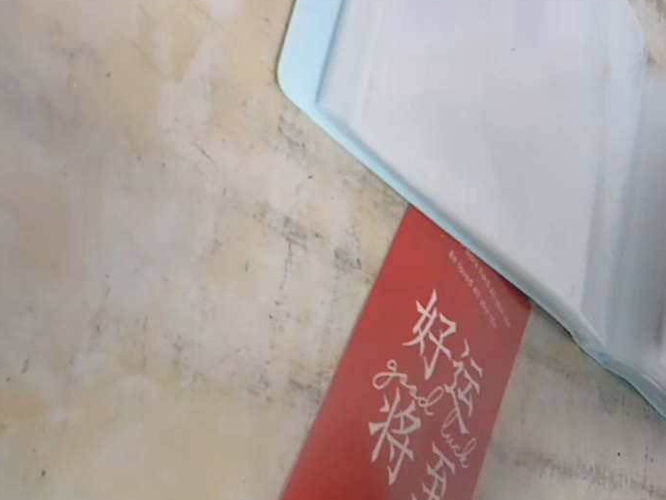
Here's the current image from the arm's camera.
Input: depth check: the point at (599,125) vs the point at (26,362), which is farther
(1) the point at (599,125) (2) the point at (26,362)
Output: (1) the point at (599,125)
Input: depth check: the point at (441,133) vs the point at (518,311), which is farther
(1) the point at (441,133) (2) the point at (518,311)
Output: (2) the point at (518,311)
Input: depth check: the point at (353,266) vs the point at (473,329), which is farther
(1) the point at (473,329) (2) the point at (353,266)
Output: (1) the point at (473,329)
